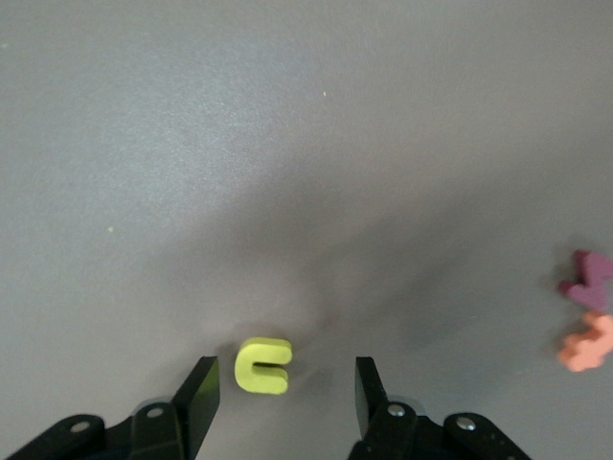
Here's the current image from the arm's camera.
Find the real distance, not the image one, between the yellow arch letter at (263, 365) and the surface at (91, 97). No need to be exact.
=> 136 mm
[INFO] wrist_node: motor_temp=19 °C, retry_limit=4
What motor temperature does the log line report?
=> 19 °C
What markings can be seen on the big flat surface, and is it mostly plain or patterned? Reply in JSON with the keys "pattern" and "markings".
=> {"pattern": "mostly plain", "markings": "a few tiny pale specks"}
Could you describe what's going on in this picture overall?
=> Two black gripper fingers reach in from the bottom of the view over a plain grey surface, with a small yellow C-shaped piece between them. At the right edge, a purple piece and an orange piece are partly cut off by the frame. Soft shadows fall across the middle of the surface.
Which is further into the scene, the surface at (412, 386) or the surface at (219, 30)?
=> the surface at (412, 386)
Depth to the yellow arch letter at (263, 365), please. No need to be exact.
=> 171 mm
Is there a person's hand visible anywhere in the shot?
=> No, there's no hand in view.
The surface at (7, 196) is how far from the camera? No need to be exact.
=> 151 mm
